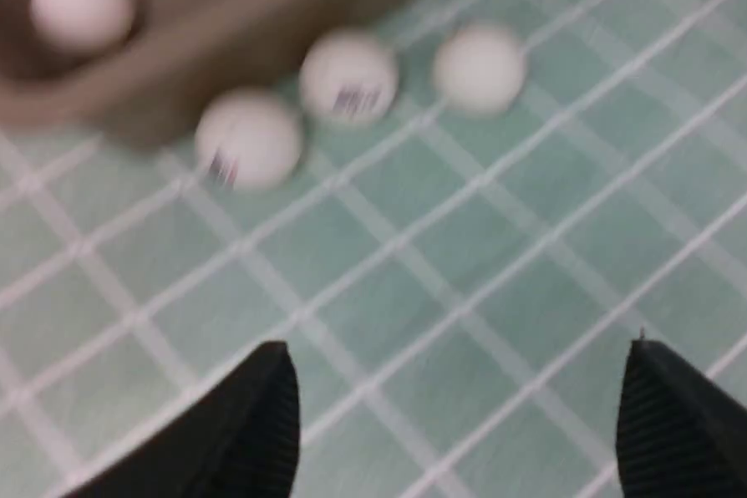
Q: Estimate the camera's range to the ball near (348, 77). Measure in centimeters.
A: 28.9 cm.
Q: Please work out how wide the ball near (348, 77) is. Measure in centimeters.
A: 3.9 cm.
